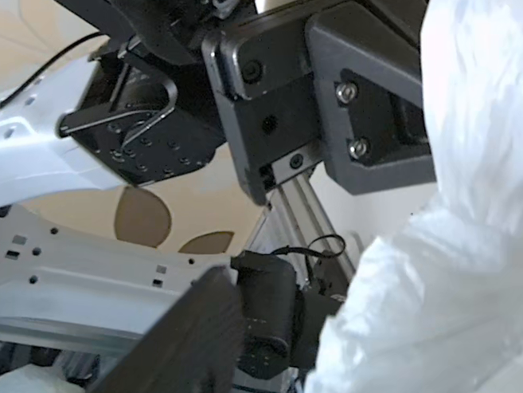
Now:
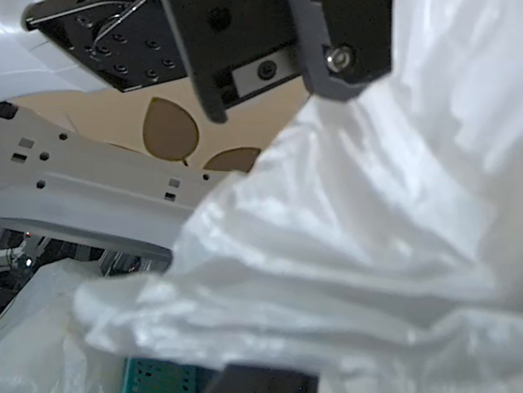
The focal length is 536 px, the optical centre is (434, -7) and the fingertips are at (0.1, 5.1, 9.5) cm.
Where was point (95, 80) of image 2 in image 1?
[114, 178]
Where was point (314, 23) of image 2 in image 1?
[341, 123]
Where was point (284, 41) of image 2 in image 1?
[311, 138]
